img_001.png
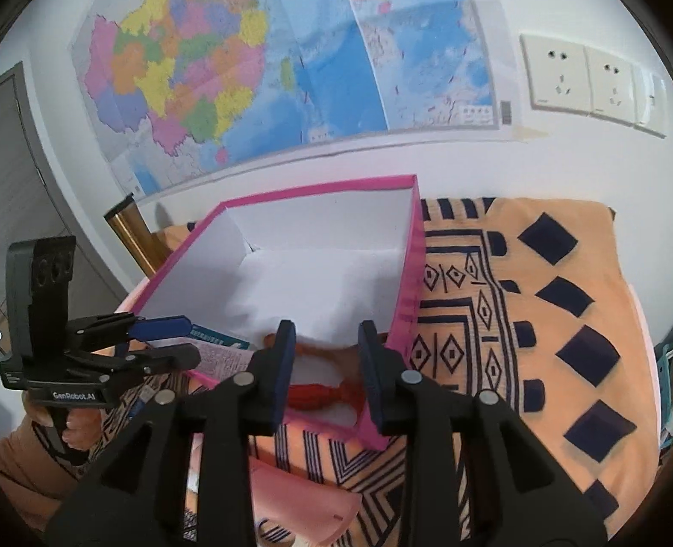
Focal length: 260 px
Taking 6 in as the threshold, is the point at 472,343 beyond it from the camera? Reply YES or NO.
YES
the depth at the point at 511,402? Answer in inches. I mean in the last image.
6.5 in
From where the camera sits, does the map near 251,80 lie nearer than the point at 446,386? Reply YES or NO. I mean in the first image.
NO
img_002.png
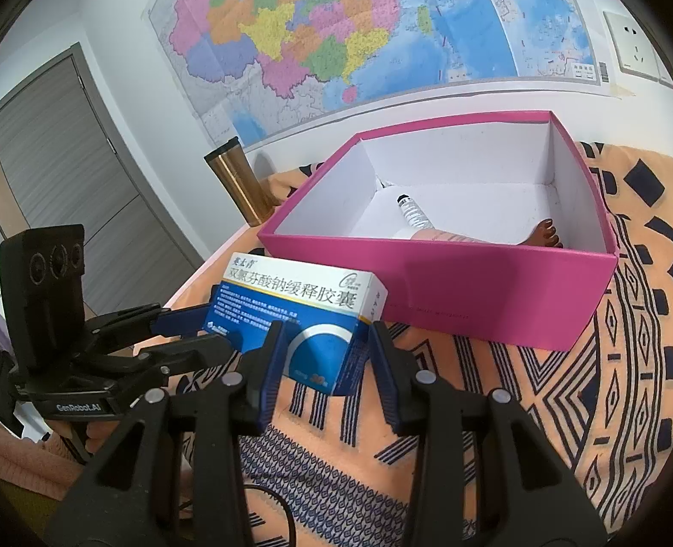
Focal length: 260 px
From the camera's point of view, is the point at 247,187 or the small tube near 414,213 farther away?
The point at 247,187
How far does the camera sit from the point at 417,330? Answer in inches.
8.8 in
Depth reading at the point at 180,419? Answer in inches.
2.4 in
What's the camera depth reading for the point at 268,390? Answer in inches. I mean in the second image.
3.0 in
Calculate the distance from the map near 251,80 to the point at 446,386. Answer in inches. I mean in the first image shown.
16.4 in
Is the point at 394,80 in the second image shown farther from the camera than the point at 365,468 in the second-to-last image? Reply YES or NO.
YES
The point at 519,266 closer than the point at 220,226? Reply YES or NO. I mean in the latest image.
YES
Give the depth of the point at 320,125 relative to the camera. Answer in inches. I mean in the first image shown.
11.5 in
